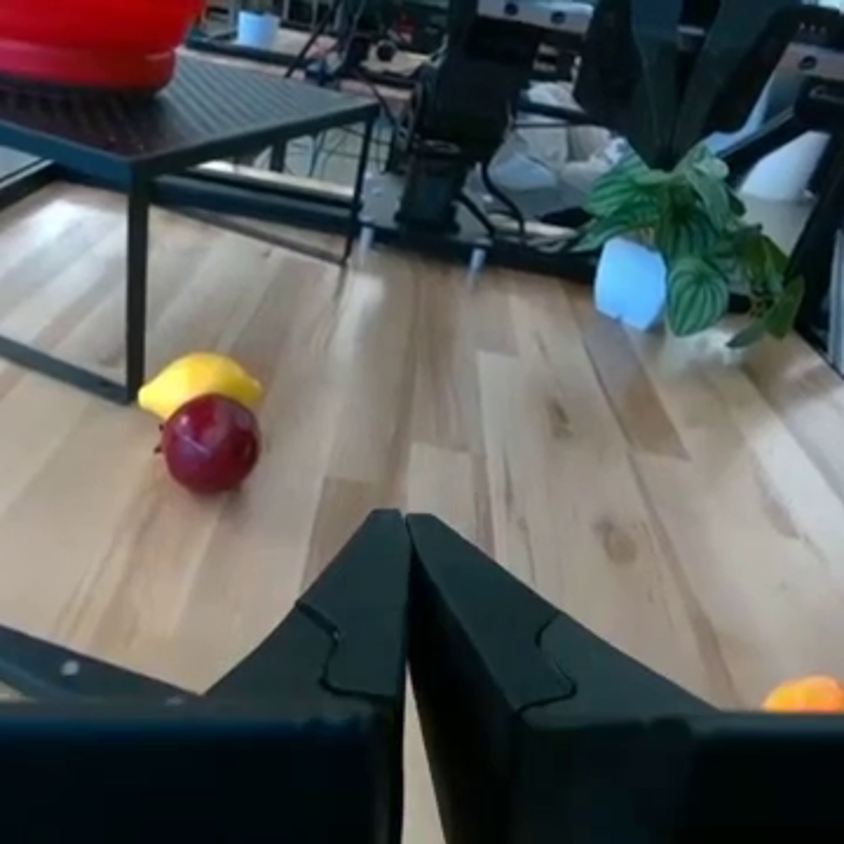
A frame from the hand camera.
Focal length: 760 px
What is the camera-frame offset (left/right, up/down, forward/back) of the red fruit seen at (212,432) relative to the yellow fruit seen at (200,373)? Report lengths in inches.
Right 0.5 inches, down 1.2 inches, back 1.7 inches.

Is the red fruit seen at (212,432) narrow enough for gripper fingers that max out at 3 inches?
Yes.

